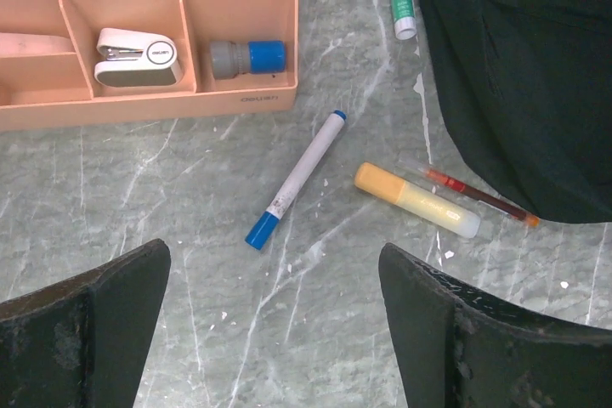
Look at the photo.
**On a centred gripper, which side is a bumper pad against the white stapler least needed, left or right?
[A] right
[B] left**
A

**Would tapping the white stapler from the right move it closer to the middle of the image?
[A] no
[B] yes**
A

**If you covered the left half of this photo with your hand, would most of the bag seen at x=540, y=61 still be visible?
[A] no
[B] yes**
B

